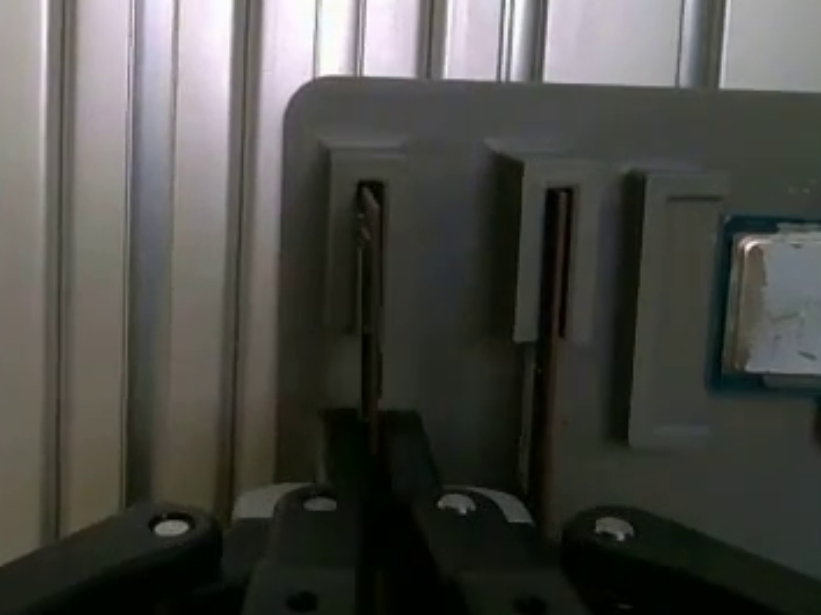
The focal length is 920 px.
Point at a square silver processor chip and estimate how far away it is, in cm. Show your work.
Location: (805, 286)
Endpoints: (798, 376), (811, 231)
Apparent span = sqrt((811 - 798)^2 + (376 - 231)^2) = 146 px
True span ≈ 3.1 cm
Depth = focal length * true span / apparent span = 920 * 3.1 / 146 = 19.5 cm
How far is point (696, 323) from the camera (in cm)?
18.8
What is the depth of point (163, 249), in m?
0.20
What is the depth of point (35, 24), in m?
0.20
